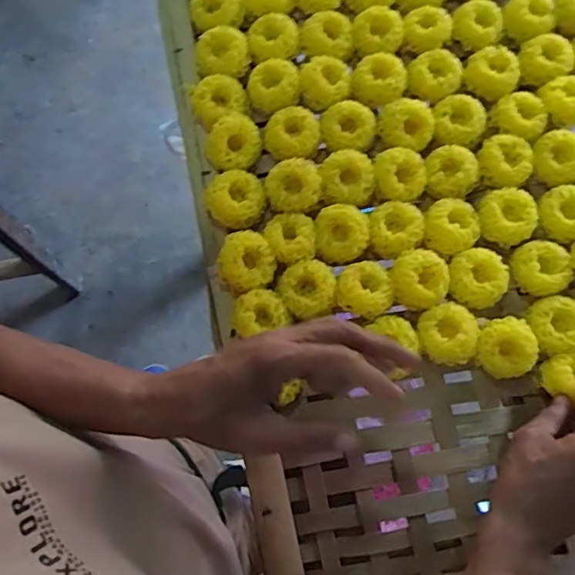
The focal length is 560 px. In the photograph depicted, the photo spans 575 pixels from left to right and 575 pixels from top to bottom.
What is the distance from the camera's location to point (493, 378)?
48.9cm

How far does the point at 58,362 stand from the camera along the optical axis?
0.38 m

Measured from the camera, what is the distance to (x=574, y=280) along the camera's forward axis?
512 millimetres

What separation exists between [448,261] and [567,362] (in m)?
0.13

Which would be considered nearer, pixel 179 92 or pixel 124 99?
pixel 179 92

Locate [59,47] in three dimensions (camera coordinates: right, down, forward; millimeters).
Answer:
(-595, -627, 1467)

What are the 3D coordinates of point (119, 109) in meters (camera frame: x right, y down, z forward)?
(-0.444, -0.469, 1.483)

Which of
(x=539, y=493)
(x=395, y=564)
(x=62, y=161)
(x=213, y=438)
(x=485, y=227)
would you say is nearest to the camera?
(x=213, y=438)

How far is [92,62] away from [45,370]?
133.7 cm

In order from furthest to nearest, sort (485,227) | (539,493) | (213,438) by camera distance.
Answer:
(485,227), (539,493), (213,438)

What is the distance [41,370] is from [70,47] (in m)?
1.36

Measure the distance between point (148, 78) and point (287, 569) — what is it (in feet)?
4.52

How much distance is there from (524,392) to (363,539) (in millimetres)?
186

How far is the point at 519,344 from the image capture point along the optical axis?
47.2 cm

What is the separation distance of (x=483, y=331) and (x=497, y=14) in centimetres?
31.0

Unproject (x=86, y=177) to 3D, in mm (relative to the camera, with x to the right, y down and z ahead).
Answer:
(-510, -279, 1427)

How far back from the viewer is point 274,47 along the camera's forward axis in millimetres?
531

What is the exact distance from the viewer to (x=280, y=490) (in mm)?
465

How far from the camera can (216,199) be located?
1.627 feet

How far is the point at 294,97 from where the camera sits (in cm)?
52.4

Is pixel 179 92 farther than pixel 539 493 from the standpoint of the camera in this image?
Yes

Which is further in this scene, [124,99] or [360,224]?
[124,99]

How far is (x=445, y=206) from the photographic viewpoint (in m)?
0.50
